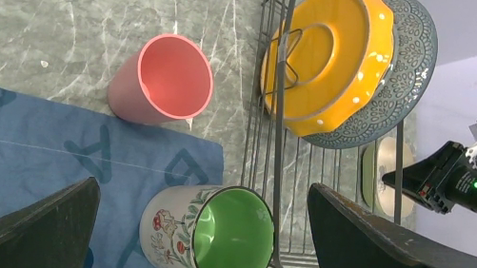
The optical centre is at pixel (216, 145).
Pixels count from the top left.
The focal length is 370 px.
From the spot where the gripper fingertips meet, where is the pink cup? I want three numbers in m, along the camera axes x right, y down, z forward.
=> (-0.051, -0.083, 0.254)
